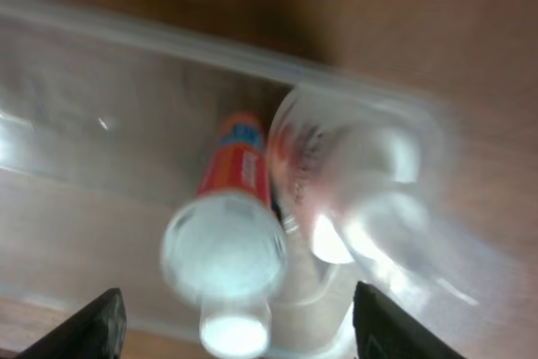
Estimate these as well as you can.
### Could you tell me the side and height adjustment to line the gripper up with the white-capped bottle located at (224,253)?
Move the gripper 0.0 inches to the left and 0.6 inches up.

